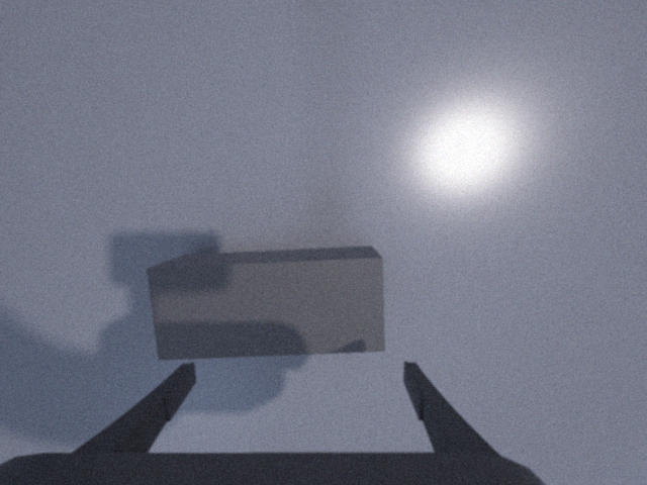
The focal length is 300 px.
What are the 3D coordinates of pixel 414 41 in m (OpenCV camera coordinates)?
(0.046, -0.100, 0.151)

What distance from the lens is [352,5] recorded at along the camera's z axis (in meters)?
0.149

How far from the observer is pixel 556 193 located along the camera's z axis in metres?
0.160

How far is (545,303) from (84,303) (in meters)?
0.260

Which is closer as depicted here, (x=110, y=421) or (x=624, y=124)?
(x=624, y=124)

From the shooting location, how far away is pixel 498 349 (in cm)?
17.2

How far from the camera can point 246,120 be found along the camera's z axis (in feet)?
0.516

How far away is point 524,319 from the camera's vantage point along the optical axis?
16.9 cm

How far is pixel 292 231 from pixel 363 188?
45 millimetres

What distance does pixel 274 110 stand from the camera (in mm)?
156

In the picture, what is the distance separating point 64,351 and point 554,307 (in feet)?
0.926

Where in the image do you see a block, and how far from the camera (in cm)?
(268, 303), 13.4 cm

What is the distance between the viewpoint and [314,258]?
5.40 inches

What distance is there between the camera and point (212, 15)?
0.151 meters

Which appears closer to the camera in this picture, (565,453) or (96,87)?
(96,87)

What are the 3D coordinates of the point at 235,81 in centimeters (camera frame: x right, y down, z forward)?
(-4.5, -8.3, 15.5)

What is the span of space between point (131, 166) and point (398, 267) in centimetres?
15.4
